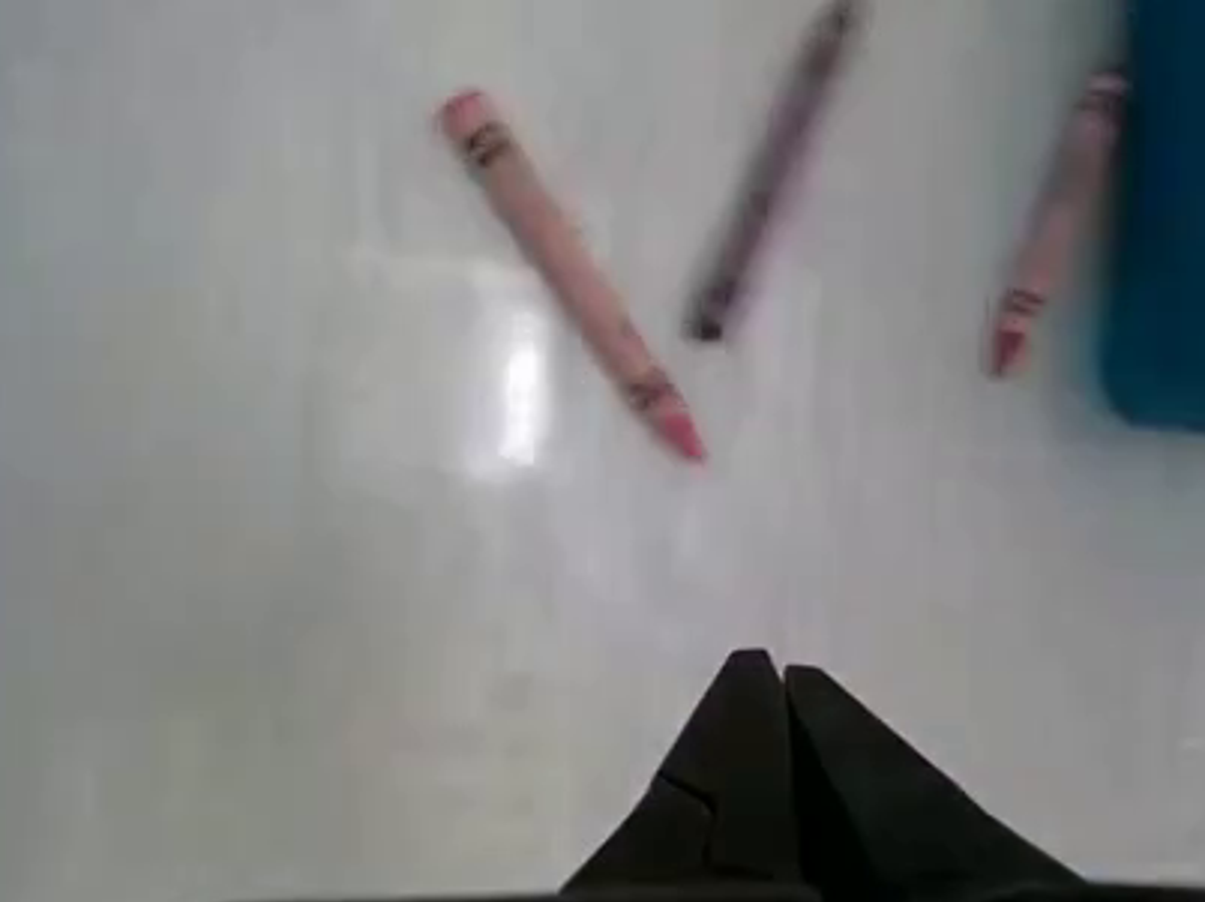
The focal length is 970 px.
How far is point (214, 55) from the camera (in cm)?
19.1
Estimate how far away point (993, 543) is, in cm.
29.6
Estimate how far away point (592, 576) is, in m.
0.230
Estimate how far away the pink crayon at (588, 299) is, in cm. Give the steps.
True size ≈ 9.9 cm
Opposite edges: (454, 97), (696, 461)
Size in the image = √((696 − 454)² + (461 − 97)²) = 437 px
Depth = focal length × true size / size in the image = 970 × 9.9 / 437 = 22.0 cm
